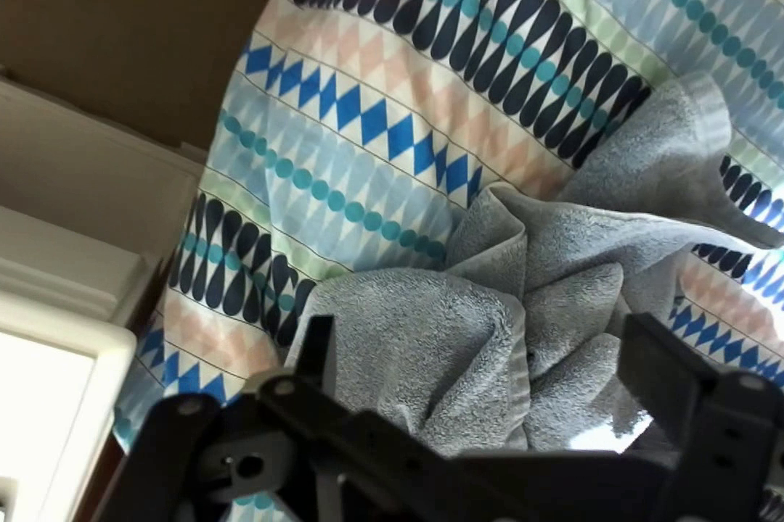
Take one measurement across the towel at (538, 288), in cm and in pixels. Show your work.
Real size ≈ 25.9 cm
Endpoints: (482, 191), (621, 432)
Size in the image = sqrt((621 - 482)^2 + (432 - 191)^2) = 278 px
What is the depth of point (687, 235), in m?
0.460
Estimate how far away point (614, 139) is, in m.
0.445
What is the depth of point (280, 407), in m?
0.108
